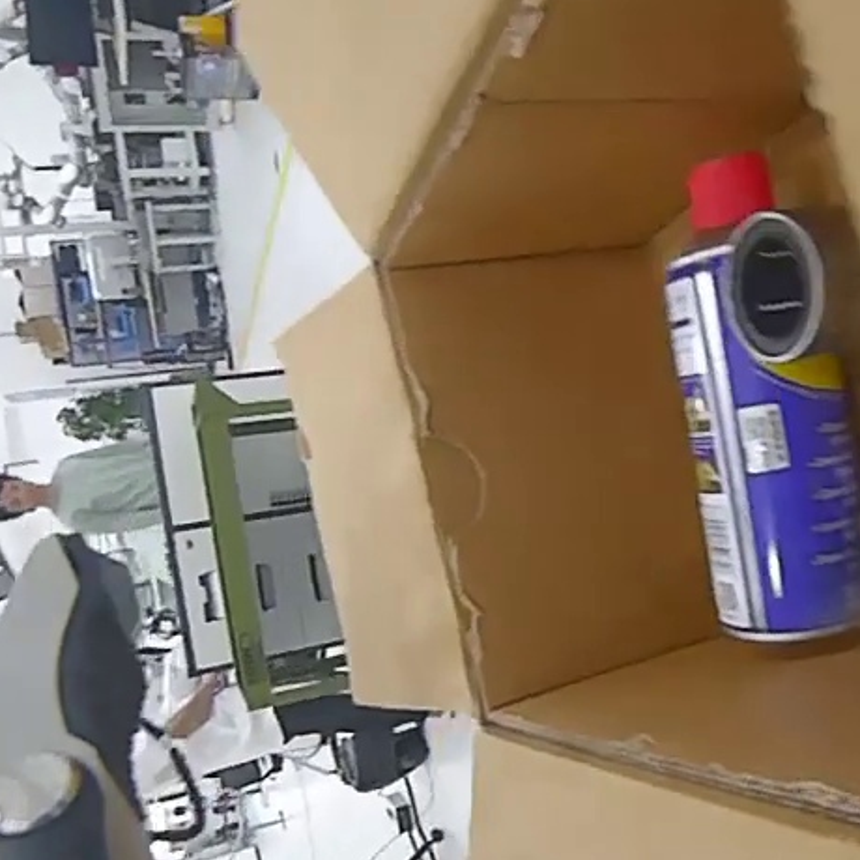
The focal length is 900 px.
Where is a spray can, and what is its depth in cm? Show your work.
Location: (778, 458)
Endpoints: (726, 158), (806, 637)
Apparent size = sqrt((806 - 726)^2 + (637 - 158)^2) = 486 px
Actual size ≈ 19.3 cm
Depth = focal length * actual size / apparent size = 900 * 19.3 / 486 = 35.7 cm
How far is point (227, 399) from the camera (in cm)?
194.0
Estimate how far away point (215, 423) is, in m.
1.906
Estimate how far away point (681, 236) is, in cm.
46.0
